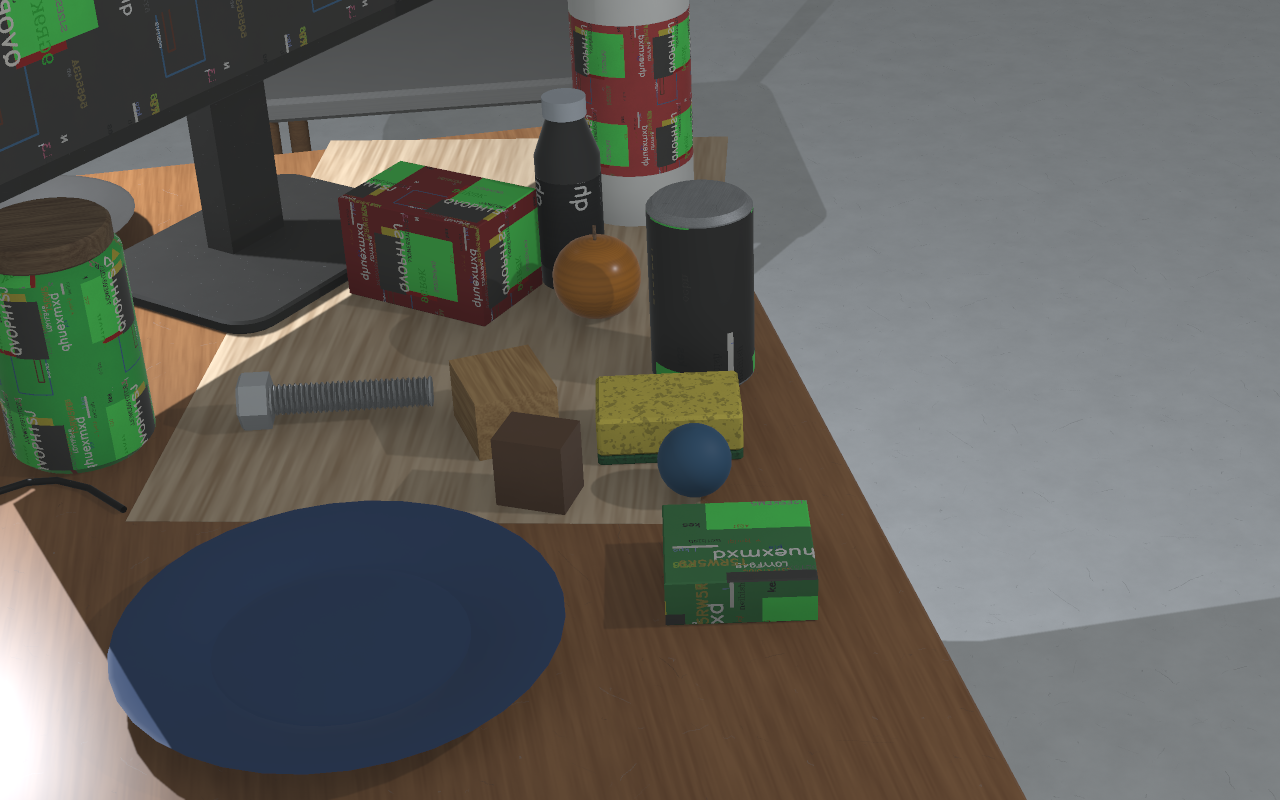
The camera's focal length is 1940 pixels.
Question: Depth reading at the box at (739, 563), in metres? Just the number.
Answer: 1.0

Question: Work out how far the bolt at (322, 397) is from the camera's viewpoint. Measure in metres. Just the number.
Answer: 1.2

Question: Of the monitor at (160, 77) and point (429, 154), which lies nearer to the camera?
Answer: monitor at (160, 77)

Question: Estimate the true distance between point (678, 126) and the monitor at (160, 77). Measure in metres. Just the number.
Answer: 0.4

Question: What is the depth separation between point (464, 244) and point (109, 159), the farther of the two, in metres? Just the number.
Answer: 2.1

